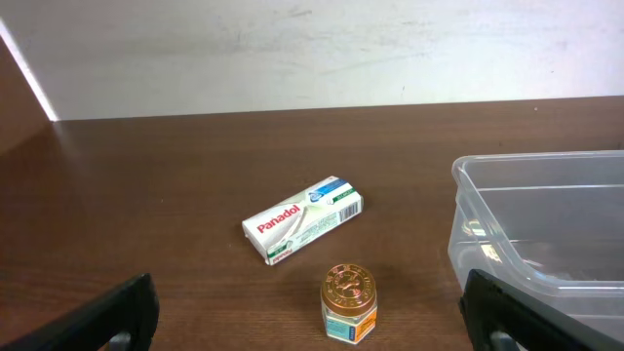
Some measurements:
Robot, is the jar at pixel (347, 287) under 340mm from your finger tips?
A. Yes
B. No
A
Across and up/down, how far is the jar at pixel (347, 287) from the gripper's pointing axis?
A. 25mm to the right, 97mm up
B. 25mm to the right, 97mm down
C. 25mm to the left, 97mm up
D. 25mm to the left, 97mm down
B
